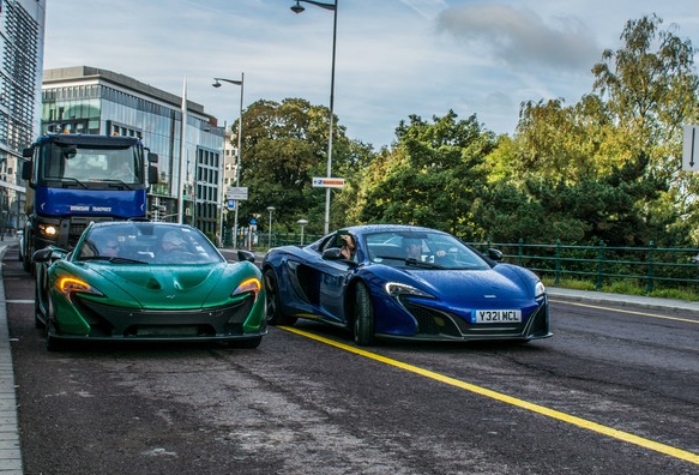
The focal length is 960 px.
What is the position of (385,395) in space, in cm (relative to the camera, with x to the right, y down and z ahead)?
(26, 112, 686)

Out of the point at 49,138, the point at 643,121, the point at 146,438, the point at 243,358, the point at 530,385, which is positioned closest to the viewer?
the point at 146,438

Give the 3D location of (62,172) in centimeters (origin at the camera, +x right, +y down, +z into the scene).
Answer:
(-600, -137, 2001)

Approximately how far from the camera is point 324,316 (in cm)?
1072

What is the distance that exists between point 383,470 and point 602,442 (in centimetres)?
142

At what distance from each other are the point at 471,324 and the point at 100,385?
144 inches

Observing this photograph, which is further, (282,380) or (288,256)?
(288,256)

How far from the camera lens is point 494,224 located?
31.4 m

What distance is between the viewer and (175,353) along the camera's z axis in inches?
359

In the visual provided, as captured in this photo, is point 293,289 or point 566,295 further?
point 566,295

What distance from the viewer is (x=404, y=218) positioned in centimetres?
5310

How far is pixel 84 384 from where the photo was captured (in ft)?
23.7

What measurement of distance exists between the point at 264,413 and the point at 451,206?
155 feet

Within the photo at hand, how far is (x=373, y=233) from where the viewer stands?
1078 cm

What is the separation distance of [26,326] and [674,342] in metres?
7.64

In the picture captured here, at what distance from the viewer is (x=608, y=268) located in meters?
26.8

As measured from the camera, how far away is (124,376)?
765 centimetres

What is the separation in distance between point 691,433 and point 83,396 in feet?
13.1

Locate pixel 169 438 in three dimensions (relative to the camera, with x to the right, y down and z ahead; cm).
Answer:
(-101, 113, 539)

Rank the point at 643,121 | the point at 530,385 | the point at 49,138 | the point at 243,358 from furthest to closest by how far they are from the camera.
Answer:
the point at 643,121 > the point at 49,138 > the point at 243,358 > the point at 530,385

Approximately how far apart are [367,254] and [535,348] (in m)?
2.01

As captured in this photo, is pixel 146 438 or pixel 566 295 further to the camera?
pixel 566 295

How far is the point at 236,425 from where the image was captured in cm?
578
